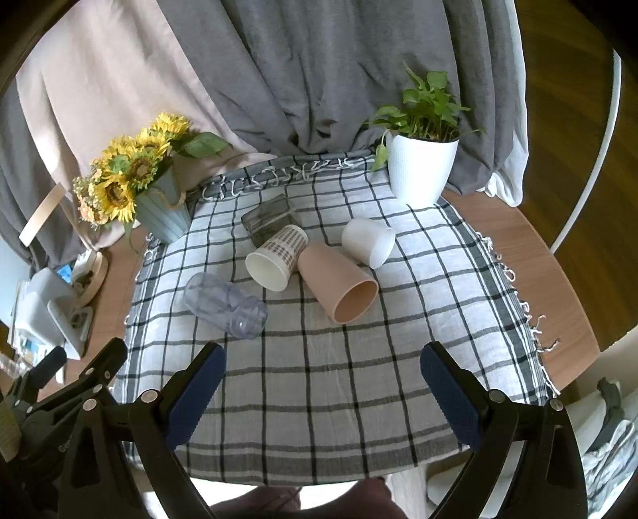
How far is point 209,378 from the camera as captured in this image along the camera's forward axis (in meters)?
0.09

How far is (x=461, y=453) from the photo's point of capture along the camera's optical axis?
206mm

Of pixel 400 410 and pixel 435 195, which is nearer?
pixel 400 410

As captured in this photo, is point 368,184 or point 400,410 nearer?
point 400,410

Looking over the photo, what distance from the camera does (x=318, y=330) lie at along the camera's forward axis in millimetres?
335

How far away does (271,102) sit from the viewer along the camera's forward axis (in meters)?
0.41

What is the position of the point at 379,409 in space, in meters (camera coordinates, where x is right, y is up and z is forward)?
(0.070, -0.164, 0.261)

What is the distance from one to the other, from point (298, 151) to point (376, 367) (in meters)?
0.50

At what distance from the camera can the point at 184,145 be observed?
0.40 meters

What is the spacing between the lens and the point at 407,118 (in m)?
0.34

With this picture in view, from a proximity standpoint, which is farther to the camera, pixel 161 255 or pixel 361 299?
pixel 161 255

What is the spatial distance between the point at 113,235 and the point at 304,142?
0.64 m

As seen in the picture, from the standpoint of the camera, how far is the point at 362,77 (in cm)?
39.5

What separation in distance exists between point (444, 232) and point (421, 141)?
0.17 meters

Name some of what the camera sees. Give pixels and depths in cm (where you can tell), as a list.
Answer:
- dark glass cup (271, 222)
- patterned paper cup (277, 258): 33.8 cm
- table (558, 288)

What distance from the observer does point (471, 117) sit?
0.35 meters

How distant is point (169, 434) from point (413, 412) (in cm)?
27.9

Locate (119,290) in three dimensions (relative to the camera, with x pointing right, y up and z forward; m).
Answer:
(-0.488, -0.037, 0.441)
